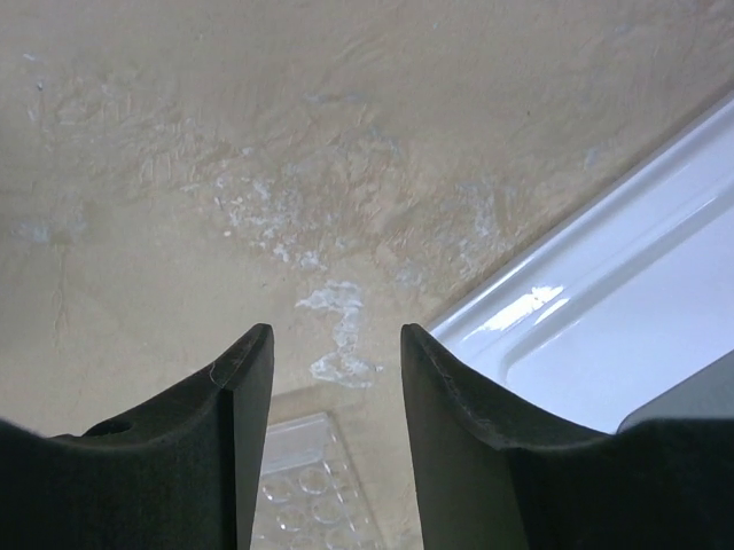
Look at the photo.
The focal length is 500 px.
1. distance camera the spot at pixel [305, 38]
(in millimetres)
Approx. 217 millimetres
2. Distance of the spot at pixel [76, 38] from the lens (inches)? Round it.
Approx. 9 inches
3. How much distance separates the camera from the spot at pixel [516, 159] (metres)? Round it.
Approx. 0.23 metres
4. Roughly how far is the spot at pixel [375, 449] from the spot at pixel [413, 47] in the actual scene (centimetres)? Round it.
Approx. 20 centimetres
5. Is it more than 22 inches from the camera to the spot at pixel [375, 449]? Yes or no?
No
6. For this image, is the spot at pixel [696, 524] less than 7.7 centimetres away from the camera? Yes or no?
Yes
